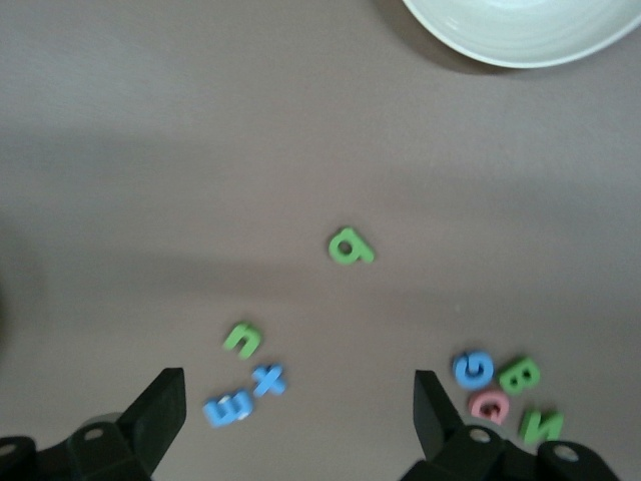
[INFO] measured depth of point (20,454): 95 millimeters.
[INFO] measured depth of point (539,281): 304 millimeters.
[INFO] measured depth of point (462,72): 262 millimeters.
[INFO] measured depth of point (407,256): 297 millimeters.
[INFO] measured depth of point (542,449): 97 millimeters.
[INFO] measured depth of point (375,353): 319 millimeters.
